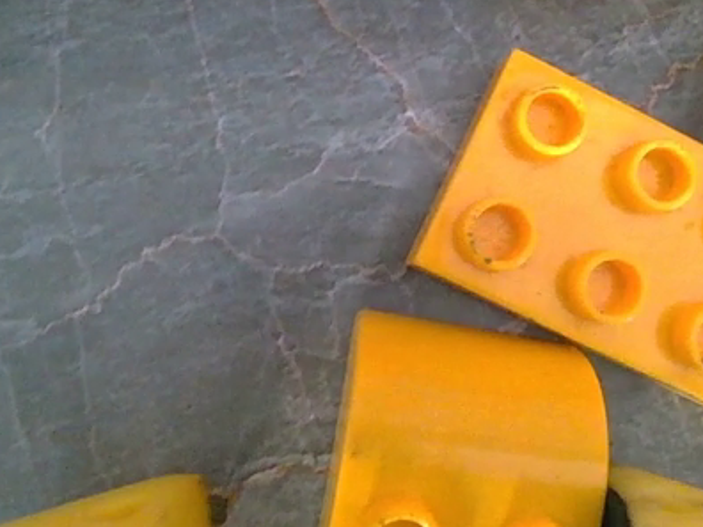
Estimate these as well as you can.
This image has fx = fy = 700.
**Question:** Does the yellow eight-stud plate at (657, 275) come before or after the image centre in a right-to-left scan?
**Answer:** Before.

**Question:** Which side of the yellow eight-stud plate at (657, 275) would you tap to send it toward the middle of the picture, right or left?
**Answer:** Right.

